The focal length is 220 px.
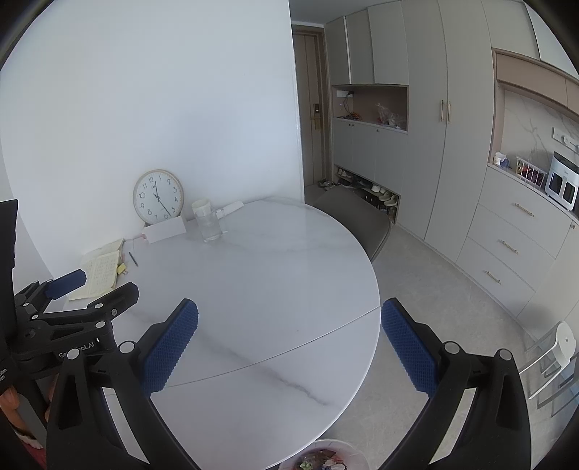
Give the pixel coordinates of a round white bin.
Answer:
(325, 456)

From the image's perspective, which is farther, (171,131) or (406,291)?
(406,291)

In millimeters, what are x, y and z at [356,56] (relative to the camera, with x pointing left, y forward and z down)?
(-700, 1682, -1900)

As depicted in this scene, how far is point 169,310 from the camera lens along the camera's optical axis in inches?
22.43

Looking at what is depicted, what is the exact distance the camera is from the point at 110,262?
2.311ft

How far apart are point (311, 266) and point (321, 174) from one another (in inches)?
106.79

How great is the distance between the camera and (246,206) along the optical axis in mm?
1075

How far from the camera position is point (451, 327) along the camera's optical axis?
1123 millimetres

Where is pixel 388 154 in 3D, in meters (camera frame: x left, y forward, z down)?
(-0.977, 1.935, -0.820)

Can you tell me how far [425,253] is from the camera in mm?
1752

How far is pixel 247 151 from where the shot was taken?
980 millimetres

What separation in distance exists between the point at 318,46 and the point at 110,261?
311.3 cm

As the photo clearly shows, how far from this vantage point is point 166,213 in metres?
0.895

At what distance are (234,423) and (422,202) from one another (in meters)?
2.048

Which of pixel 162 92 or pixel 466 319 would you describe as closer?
pixel 162 92

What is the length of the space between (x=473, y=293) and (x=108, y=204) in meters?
2.456

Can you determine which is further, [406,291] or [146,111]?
[406,291]

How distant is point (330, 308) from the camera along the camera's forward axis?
55.5 centimetres
